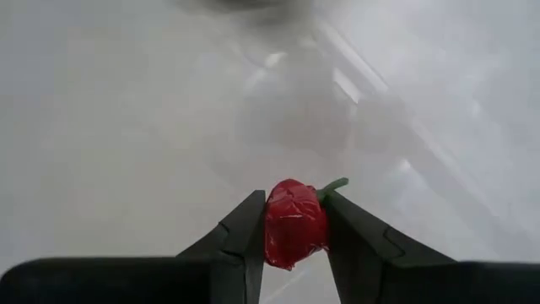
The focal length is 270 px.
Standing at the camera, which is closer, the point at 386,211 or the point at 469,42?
the point at 469,42

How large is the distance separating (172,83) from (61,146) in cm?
10.2

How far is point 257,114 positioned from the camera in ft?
0.581

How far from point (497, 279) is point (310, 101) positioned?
0.474 ft

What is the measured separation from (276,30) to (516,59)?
13.6 cm

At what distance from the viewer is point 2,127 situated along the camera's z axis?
0.662ft

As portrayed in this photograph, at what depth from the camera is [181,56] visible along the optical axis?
0.566ft

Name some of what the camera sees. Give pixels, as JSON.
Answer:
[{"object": "green stem", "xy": [336, 184]}]

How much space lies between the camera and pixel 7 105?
197mm

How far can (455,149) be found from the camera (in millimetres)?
168

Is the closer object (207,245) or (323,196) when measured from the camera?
(207,245)

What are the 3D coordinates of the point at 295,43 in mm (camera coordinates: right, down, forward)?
(15, -66, 163)

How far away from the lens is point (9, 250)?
0.234 metres

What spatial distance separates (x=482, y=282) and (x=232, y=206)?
172 mm

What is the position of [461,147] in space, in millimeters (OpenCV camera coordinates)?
(118, -4, 167)

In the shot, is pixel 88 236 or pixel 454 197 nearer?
pixel 454 197

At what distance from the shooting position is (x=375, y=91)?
0.165m

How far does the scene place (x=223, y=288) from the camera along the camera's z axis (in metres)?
0.041
